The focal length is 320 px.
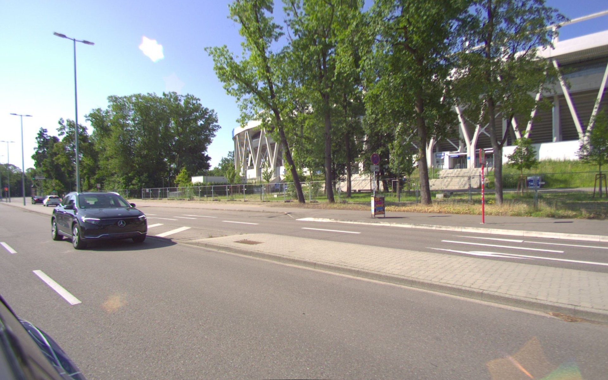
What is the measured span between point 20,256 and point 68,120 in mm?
89892

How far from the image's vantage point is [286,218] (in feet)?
65.1

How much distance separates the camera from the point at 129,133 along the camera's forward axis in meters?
70.2

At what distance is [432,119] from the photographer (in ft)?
62.2

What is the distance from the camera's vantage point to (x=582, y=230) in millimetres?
10936

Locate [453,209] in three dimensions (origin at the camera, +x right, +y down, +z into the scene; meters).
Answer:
(8.75, 1.14, 17.93)

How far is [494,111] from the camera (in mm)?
17377

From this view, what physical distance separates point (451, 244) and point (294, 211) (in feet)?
48.6

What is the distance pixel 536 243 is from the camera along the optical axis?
9.39 m

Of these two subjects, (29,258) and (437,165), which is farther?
(437,165)

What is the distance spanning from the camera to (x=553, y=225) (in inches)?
468

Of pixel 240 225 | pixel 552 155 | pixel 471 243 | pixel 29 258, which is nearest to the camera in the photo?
pixel 29 258

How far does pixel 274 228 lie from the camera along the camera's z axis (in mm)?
14137

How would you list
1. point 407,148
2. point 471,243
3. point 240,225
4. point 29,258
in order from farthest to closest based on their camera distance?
point 407,148, point 240,225, point 471,243, point 29,258

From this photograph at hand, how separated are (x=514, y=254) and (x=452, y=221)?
695cm

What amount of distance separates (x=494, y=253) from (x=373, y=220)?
7.97 meters

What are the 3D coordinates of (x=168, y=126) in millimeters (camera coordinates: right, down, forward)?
(-30891, -14229, 74591)

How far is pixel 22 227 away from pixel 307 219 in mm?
14391

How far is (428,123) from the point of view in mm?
22360

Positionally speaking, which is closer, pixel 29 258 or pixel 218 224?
pixel 29 258

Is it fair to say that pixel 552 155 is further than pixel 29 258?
Yes

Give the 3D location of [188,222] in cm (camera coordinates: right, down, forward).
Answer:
(-639, 186, 1826)

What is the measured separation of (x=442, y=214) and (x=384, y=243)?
9.45 m
